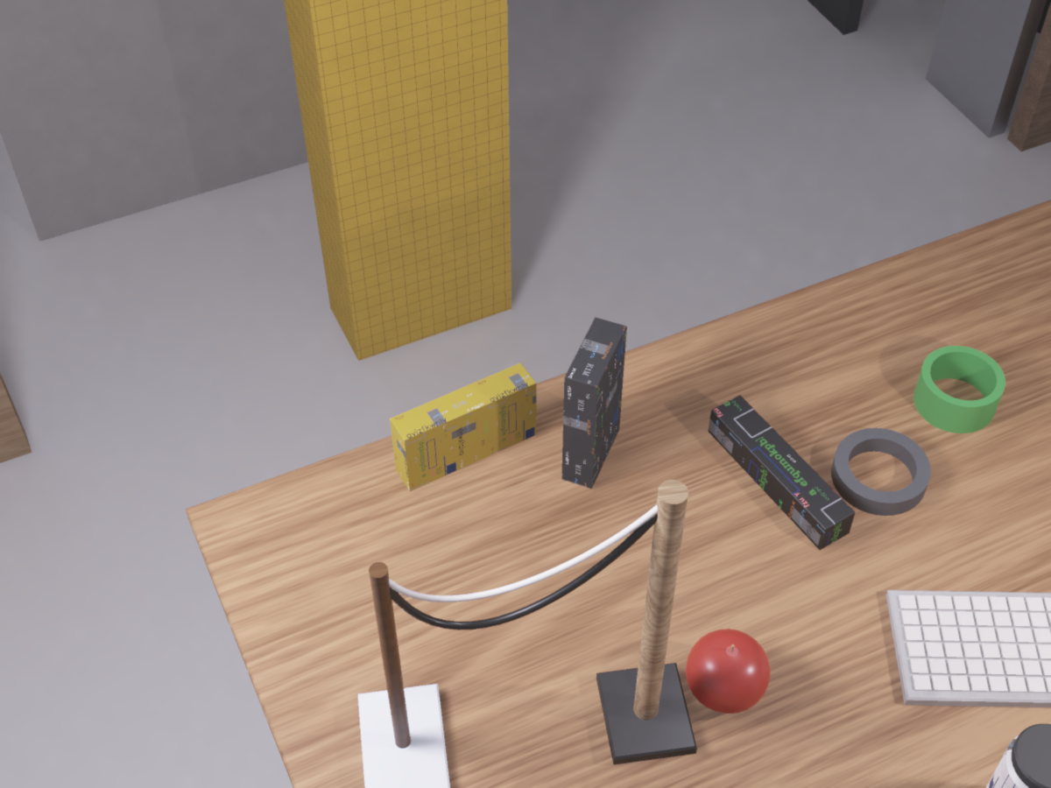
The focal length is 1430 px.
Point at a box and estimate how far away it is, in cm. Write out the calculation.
Location: (780, 472)
Opposite edges: (719, 406), (842, 536)
Size in the image = sqrt((842 - 719)^2 + (536 - 406)^2) = 179 px
True size: about 20.4 cm
Depth = focal length * true size / size in the image = 1430 * 20.4 / 179 = 163.0 cm
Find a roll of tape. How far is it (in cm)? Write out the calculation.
Location: (872, 496)
Opposite edges: (835, 456), (927, 487)
Size in the image = sqrt((927 - 835)^2 + (487 - 456)^2) = 97 px
True size: about 10.6 cm
Depth = focal length * true size / size in the image = 1430 * 10.6 / 97 = 156.3 cm
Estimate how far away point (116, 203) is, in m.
3.279
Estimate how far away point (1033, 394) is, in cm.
171.0
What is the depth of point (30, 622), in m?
2.604
